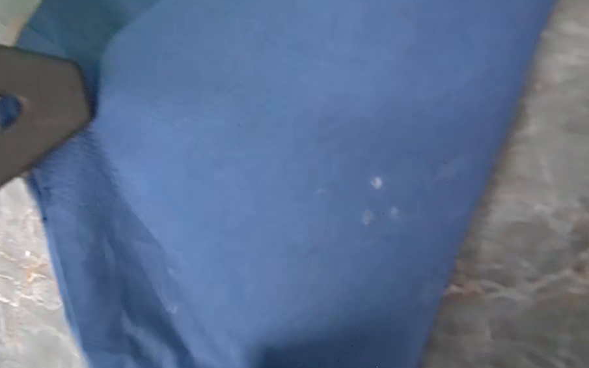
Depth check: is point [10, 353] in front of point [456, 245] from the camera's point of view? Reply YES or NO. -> NO
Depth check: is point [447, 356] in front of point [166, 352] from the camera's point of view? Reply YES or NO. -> YES
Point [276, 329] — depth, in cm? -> 10
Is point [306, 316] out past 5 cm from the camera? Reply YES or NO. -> YES
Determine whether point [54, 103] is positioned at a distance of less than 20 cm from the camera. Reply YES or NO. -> YES
